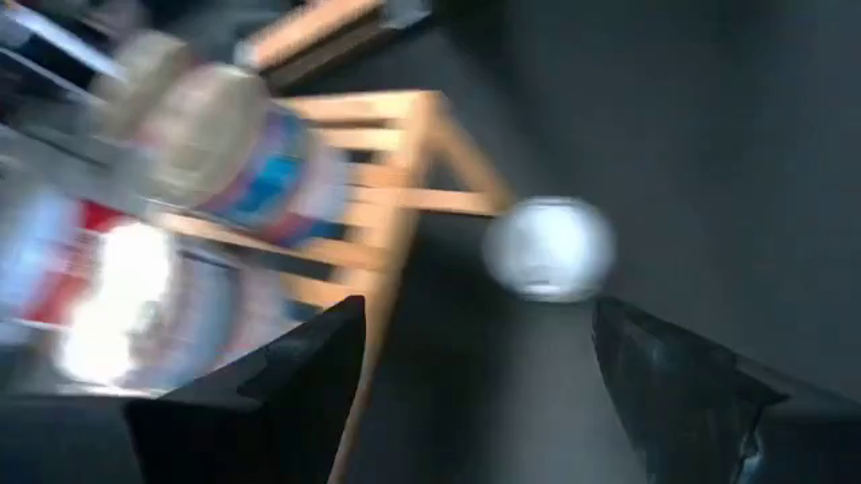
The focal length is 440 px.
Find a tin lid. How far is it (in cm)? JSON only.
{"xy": [205, 125], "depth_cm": 21.2}
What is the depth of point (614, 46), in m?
0.43
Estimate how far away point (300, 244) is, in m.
0.27
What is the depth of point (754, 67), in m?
0.36
